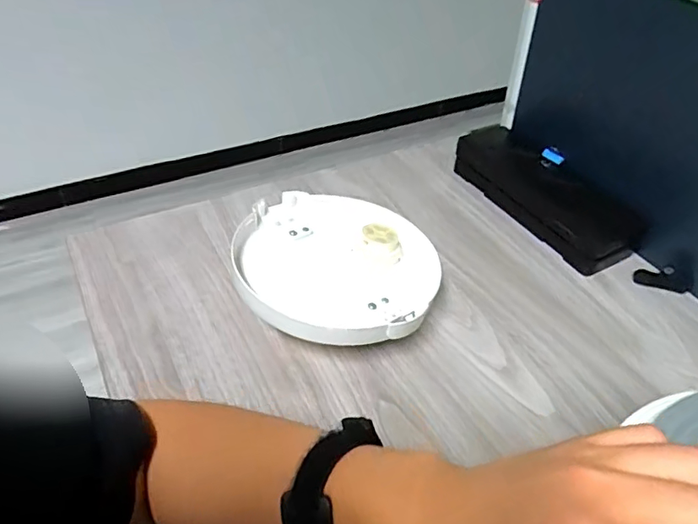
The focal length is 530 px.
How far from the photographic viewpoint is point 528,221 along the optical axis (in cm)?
66.8

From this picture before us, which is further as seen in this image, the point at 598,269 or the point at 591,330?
the point at 598,269

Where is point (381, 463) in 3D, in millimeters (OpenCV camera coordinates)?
(17, 102, 267)

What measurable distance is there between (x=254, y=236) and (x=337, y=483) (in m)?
0.343

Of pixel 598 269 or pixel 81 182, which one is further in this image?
pixel 81 182

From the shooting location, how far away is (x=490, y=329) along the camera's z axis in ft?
1.766

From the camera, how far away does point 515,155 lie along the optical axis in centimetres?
71.5

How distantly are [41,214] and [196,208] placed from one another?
4.546ft

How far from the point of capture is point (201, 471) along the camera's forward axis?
0.323 meters

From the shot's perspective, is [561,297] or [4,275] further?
[4,275]

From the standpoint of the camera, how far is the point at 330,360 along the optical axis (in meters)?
0.490

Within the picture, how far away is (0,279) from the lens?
1554mm

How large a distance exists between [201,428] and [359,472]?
0.376ft

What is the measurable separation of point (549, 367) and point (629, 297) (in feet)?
0.493

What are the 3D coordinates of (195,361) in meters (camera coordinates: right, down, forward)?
(-0.142, 0.092, 0.485)

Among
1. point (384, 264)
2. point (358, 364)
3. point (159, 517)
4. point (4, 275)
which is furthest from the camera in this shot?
point (4, 275)

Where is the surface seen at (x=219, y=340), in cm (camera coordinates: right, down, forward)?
(-12.4, 7.5, 50.3)

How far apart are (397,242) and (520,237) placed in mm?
188

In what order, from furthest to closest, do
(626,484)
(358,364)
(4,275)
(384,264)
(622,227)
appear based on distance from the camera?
1. (4,275)
2. (622,227)
3. (384,264)
4. (358,364)
5. (626,484)

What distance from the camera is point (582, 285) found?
59.4 cm

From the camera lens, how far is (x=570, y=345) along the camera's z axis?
1.751ft

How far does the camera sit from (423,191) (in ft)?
2.235

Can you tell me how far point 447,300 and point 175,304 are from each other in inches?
11.11
